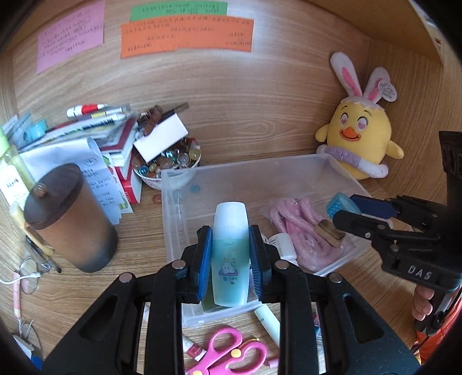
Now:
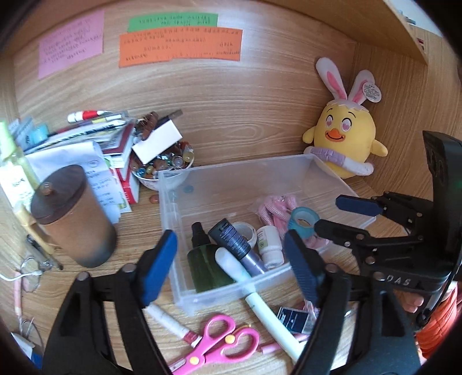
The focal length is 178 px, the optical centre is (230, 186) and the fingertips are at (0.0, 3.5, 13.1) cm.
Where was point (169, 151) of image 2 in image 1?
[174, 147]
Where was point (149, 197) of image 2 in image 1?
[152, 197]
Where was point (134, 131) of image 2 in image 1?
[136, 126]
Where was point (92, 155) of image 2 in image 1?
[89, 153]
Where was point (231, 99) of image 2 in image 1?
[241, 93]
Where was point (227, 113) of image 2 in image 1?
[237, 107]
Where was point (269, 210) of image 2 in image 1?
[281, 214]
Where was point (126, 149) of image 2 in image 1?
[127, 146]
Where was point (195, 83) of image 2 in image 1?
[203, 75]
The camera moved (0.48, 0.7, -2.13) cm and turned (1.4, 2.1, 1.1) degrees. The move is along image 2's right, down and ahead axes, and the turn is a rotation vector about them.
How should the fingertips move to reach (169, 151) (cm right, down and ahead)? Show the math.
In image 1: (174, 147)
Lens distortion: small
With the camera's turn undone = (174, 147) rotated by (-1.4, -2.1, -1.1) degrees = (166, 152)
Shift in x = 166 - 169 = -3 px, too small to triangulate
Estimated depth: about 27.7 cm
Right of the camera: about -10.1 cm
Down from the camera: about -5.9 cm
From the fingertips = (right, down, depth) - fingertips = (-10.1, -5.9, 27.7) - (0.0, 3.5, 13.1) = (-10.1, -9.4, 14.6) cm
Is that point where the fingertips would close? no
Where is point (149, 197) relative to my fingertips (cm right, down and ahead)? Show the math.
In image 1: (152, 197)
Lens distortion: small
With the camera's turn undone = (152, 197) rotated by (-1.4, -2.1, -1.1) degrees = (144, 203)
Shift in y = 203 - 197 = 6 px, too small to triangulate
Estimated depth: about 28.2 cm
Right of the camera: about -13.9 cm
Down from the camera: about 1.9 cm
From the fingertips = (right, down, depth) - fingertips = (-13.9, 1.9, 28.2) - (0.0, 3.5, 13.1) = (-13.9, -1.6, 15.1) cm
Is that point where the fingertips would close? no
